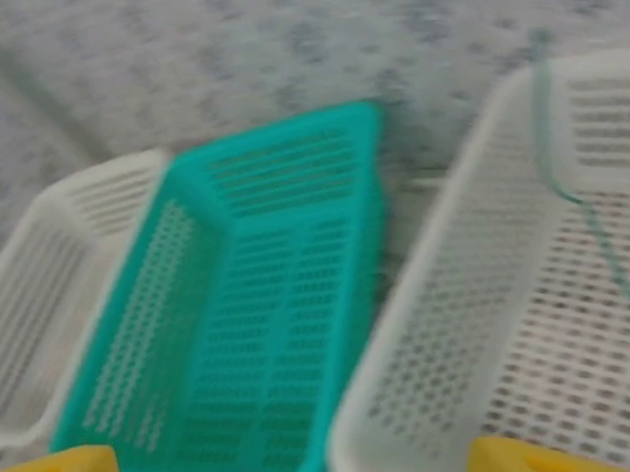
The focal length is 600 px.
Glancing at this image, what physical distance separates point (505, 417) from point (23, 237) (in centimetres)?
62.4

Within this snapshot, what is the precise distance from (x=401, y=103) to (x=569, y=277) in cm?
21.7

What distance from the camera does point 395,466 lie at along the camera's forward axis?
0.376 metres

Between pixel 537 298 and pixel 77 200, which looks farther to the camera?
pixel 77 200

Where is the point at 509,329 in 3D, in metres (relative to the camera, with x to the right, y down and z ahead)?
(0.146, 0.070, 0.455)

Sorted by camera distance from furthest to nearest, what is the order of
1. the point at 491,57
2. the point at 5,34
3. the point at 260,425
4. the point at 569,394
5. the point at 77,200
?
the point at 77,200 → the point at 5,34 → the point at 260,425 → the point at 491,57 → the point at 569,394

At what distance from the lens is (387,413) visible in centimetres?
38.4

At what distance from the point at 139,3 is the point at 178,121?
0.576ft

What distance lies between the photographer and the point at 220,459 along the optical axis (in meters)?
0.520

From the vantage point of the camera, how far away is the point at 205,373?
1.924 ft

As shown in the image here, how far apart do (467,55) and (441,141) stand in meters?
0.112

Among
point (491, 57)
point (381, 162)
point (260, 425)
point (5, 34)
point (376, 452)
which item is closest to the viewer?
point (376, 452)

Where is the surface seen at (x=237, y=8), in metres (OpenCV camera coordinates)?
(-0.069, -0.203, 0.531)

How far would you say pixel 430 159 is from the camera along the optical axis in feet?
2.017

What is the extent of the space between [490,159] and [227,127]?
1.141 ft

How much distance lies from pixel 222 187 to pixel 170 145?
0.164 m

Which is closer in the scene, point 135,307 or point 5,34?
point 135,307

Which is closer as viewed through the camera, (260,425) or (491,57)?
(491,57)

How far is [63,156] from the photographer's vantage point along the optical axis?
825mm

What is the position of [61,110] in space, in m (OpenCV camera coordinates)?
(-0.343, -0.170, 0.793)

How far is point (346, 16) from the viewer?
1.632ft

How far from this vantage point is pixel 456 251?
1.399 feet

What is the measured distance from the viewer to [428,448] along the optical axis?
40.9 centimetres
